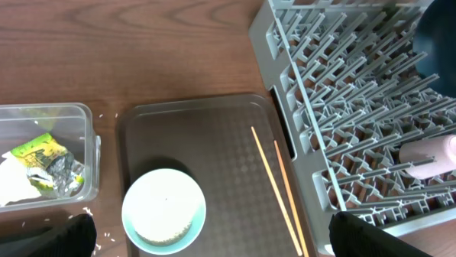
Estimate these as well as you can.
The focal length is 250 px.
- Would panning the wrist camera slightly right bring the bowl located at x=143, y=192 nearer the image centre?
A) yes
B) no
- B
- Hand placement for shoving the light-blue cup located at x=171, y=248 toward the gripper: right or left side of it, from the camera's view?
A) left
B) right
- A
